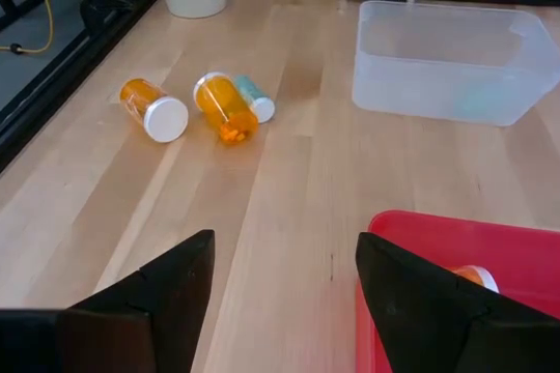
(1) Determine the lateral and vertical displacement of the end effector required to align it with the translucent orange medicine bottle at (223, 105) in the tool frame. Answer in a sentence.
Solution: The in-plane displacement from the gripper axis to the translucent orange medicine bottle at (223, 105) amounts to 4.4 centimeters to the left and 2.1 centimeters up.
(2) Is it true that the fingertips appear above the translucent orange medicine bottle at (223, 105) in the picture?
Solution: No.
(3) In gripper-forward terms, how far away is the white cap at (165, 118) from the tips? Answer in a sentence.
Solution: Along the gripper's pointing direction, the white cap at (165, 118) lies ahead of the fingertips by 23.2 centimeters.
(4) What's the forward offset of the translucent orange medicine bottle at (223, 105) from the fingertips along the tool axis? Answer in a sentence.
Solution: The translucent orange medicine bottle at (223, 105) lies ahead of the gripper tips, along the gripper axis, by 24.2 centimeters.
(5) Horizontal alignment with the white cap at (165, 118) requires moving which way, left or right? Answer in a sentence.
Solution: From the hand's current position, the white cap at (165, 118) is to the left.
